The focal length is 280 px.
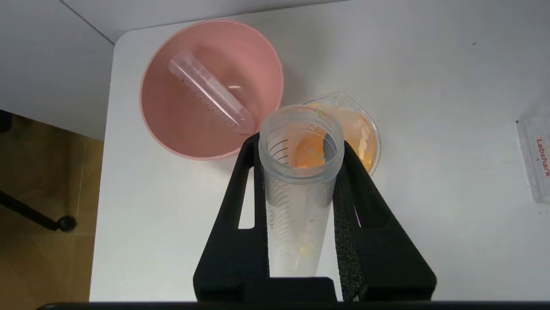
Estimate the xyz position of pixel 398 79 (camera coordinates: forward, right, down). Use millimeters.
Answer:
(326, 149, -87)

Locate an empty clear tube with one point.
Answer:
[210, 97]

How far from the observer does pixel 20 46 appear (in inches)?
16.22

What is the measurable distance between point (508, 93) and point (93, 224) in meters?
1.444

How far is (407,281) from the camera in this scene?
0.064 metres

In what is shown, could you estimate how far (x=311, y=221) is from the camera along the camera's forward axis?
119mm

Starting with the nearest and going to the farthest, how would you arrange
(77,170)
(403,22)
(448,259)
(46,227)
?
(448,259), (403,22), (46,227), (77,170)

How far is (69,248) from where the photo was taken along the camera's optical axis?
1.214 meters

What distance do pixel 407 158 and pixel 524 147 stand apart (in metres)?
0.116

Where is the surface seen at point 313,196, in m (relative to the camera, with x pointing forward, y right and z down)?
(0.107, 0.016, 0.017)

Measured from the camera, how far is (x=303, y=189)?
0.104m

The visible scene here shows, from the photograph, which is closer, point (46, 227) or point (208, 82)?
point (208, 82)

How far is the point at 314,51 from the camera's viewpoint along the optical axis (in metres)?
0.350

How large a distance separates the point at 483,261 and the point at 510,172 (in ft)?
0.319

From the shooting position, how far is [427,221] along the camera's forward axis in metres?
0.291

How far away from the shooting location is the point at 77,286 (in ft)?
3.856

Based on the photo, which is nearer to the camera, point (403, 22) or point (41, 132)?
point (403, 22)

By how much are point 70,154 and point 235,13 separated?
1.321 metres
